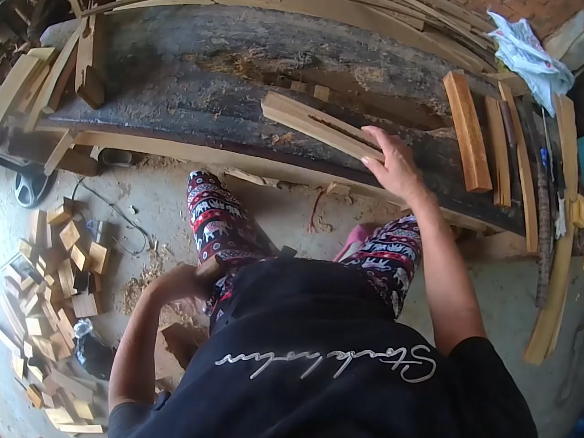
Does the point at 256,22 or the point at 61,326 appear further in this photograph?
the point at 61,326

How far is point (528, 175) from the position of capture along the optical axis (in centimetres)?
51.4

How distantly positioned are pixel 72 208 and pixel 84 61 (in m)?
0.990

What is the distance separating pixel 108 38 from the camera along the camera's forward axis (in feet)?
1.696

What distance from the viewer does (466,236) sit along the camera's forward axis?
1.057 m

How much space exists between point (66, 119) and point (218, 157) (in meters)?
0.439

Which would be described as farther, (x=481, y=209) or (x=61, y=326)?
(x=61, y=326)

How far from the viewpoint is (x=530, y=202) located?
505mm

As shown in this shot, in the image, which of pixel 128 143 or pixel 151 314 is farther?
pixel 128 143

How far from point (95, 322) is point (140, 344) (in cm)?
102.1

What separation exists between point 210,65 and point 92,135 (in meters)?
0.444

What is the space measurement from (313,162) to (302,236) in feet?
2.209

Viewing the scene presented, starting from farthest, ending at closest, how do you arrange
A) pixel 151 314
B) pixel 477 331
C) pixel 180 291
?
pixel 180 291 → pixel 151 314 → pixel 477 331

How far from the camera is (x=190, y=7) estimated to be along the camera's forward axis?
1.862ft

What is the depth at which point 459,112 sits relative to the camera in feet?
1.685

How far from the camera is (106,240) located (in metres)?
1.086

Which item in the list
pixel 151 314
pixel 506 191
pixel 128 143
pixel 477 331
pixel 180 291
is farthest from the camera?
pixel 128 143

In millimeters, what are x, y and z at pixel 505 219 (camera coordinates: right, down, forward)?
(490, -5, 511)

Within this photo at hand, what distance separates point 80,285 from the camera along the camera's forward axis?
1.005 metres

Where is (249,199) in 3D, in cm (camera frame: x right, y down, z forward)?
(-18.3, -8.5, 120.3)

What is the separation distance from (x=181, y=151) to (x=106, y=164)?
70.6 centimetres

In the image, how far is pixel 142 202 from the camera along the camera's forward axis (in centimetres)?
112.7

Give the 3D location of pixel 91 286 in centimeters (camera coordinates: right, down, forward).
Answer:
(-92.0, 29.4, 102.2)
